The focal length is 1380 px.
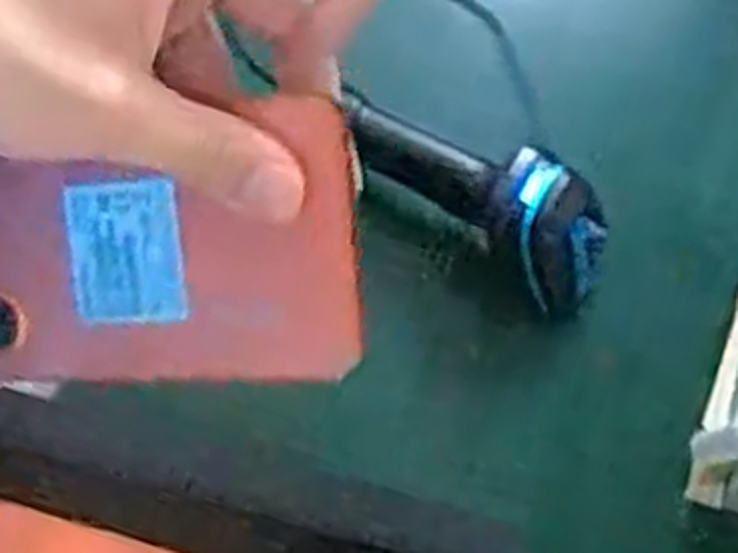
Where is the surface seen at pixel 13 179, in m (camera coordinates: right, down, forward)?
(-0.105, -0.029, 0.403)

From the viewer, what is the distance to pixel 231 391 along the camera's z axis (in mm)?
790

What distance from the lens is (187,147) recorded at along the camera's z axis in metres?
0.358

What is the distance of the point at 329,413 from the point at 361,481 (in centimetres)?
4.3

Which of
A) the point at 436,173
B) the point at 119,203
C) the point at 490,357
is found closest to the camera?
the point at 119,203

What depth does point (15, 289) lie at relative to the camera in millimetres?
409

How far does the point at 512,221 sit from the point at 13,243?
1.145 ft

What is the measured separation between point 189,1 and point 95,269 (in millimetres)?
83

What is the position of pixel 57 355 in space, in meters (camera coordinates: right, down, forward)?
(-0.093, 0.024, 0.407)

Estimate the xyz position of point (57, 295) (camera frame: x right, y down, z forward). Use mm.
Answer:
(-93, 5, 406)

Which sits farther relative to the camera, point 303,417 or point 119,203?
point 303,417

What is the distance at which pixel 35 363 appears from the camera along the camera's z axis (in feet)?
1.344

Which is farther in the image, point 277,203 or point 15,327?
point 15,327

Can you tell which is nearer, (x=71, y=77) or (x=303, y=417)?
(x=71, y=77)

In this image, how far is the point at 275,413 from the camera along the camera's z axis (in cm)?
79.1

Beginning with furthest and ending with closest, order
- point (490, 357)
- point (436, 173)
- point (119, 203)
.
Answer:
1. point (490, 357)
2. point (436, 173)
3. point (119, 203)

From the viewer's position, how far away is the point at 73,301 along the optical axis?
404 mm

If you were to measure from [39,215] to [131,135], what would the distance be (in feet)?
0.212

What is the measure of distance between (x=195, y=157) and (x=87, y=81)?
1.38 inches

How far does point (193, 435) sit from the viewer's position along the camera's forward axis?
78.3 cm

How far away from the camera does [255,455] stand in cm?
78.4

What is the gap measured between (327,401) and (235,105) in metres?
0.437

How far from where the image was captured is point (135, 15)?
355mm
